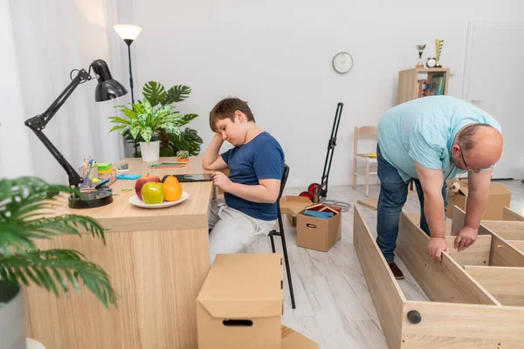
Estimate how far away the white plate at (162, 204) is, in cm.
122.6
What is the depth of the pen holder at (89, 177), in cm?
151.7
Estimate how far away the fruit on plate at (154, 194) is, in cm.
119.7
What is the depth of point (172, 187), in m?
1.250
